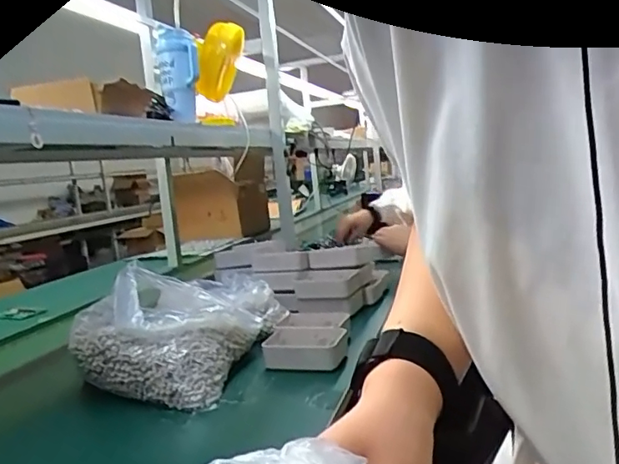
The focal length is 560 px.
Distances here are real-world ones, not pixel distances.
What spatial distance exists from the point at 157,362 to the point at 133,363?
0.035m

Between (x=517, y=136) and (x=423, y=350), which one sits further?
(x=423, y=350)

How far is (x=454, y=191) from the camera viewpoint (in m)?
0.250

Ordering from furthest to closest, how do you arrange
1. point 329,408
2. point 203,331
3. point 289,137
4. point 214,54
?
point 289,137 → point 214,54 → point 203,331 → point 329,408

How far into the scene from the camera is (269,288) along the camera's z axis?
45.30 inches

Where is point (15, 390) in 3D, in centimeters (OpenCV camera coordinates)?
(-47.5, 25.6, 90.1)

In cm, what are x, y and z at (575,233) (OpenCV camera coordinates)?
(10.2, 0.0, 21.5)

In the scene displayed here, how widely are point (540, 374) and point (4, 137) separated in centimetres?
83.3

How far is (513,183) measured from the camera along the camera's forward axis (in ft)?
0.749

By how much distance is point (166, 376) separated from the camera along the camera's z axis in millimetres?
795

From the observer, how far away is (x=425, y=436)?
27.1cm

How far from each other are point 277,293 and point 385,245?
435mm

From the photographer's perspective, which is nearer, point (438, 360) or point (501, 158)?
point (501, 158)

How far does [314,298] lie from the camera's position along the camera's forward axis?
3.854ft

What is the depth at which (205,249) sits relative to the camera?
2.290 meters

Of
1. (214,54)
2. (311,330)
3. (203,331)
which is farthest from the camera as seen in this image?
(214,54)

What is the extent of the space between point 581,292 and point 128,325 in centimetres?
71.4

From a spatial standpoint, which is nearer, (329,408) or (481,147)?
(481,147)

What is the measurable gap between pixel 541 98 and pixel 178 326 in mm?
727

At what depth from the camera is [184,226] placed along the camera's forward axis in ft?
7.466

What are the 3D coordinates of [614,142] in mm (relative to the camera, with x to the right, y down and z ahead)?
(99, -29, 181)

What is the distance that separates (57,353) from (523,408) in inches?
37.55

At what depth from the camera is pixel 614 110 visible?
17.9 cm
